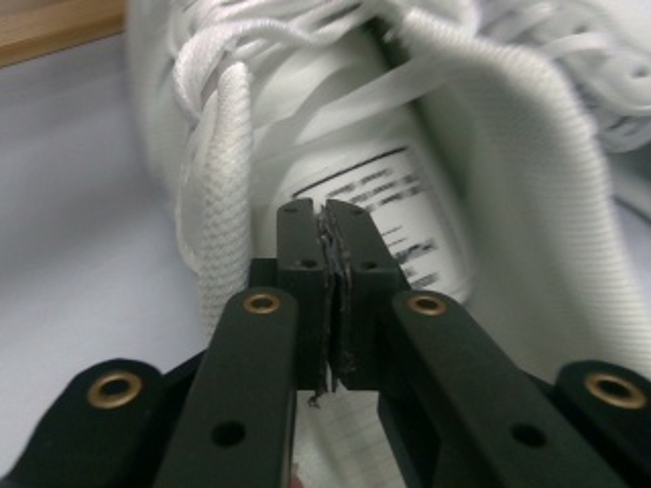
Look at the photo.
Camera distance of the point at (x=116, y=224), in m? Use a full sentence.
The point at (x=116, y=224) sits 0.170 m from the camera.
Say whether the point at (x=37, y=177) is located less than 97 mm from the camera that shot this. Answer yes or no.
no
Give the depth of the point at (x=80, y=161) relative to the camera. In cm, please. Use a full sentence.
The estimated depth of the point at (x=80, y=161) from the camera is 17.8 cm.
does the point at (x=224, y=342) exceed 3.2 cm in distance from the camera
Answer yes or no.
yes
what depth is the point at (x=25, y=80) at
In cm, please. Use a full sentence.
The depth of the point at (x=25, y=80) is 18.9 cm.
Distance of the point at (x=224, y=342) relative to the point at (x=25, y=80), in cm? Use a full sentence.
Between the point at (x=25, y=80) and the point at (x=224, y=342), the distance is 19.3 cm.
